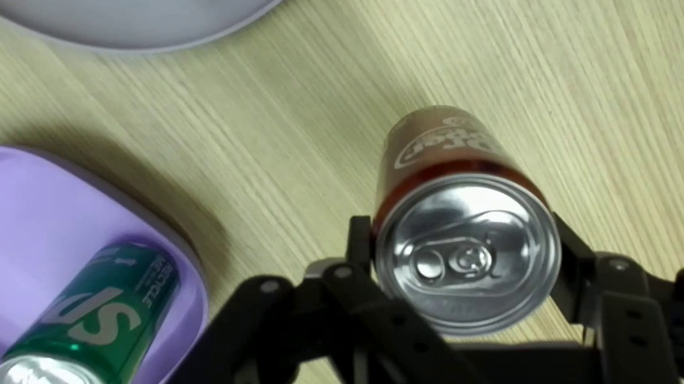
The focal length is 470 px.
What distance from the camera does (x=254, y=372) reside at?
96mm

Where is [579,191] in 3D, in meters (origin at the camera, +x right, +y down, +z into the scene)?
(0.152, 0.000, 0.293)

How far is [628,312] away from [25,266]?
0.355 metres

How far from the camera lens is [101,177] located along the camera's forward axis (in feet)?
0.988

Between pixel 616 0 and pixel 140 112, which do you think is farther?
pixel 140 112

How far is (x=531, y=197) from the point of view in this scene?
0.427ft

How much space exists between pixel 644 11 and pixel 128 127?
0.992 feet

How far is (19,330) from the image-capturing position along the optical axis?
1.136 feet

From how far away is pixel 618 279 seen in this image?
0.116 metres

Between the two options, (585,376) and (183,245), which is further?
(183,245)

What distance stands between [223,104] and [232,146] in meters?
0.026

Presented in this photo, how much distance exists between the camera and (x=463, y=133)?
0.528 ft

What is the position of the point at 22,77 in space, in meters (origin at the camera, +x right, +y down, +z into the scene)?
(-0.182, -0.066, 0.279)

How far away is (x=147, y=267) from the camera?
0.285 meters

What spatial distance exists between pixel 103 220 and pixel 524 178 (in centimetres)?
26.7

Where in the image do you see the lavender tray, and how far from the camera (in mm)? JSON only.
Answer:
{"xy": [11, 207], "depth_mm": 307}

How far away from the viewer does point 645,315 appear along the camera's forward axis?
94 millimetres

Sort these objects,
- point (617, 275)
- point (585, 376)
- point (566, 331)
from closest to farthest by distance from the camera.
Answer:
point (585, 376) < point (617, 275) < point (566, 331)
